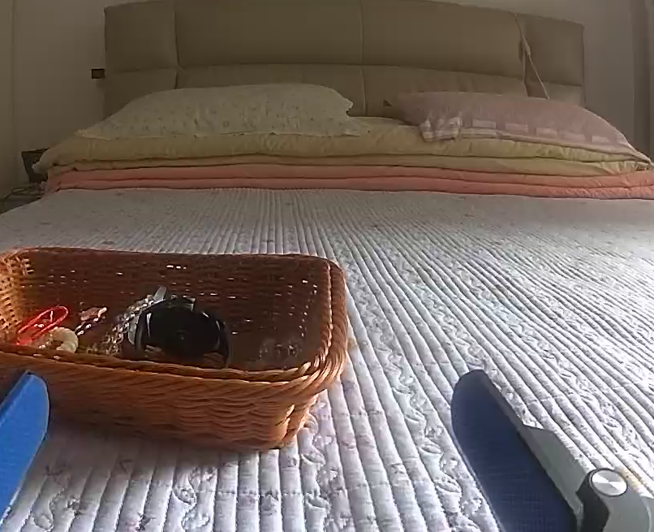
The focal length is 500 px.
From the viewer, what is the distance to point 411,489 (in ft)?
0.769

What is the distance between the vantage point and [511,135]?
4.040 feet

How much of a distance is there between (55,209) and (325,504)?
899mm

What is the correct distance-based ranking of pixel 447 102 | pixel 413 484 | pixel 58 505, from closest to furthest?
pixel 58 505 → pixel 413 484 → pixel 447 102

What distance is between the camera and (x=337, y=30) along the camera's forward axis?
1651 mm

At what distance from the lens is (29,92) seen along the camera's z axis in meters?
1.759

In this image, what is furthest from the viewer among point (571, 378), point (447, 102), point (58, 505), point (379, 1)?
point (379, 1)

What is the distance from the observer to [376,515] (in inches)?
8.54

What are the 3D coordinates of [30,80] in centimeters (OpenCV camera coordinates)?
(-123.7, -79.0, 174.4)

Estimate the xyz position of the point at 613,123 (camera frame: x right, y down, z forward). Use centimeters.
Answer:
(135.0, -62.2, 197.4)

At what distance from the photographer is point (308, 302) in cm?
37.7

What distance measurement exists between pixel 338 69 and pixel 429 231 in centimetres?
108.0

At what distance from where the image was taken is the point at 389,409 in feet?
1.004

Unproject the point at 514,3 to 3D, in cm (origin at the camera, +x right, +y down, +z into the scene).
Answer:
(82.4, -106.6, 178.4)

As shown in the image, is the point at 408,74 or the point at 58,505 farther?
the point at 408,74

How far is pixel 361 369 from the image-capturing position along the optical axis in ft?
1.167

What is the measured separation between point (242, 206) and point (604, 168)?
1028mm

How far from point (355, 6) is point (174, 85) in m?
0.726

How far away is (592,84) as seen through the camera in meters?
1.898

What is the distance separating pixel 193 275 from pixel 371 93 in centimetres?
143.2

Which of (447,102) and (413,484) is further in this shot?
(447,102)

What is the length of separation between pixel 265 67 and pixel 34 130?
104.8 cm

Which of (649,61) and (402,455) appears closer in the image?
(402,455)
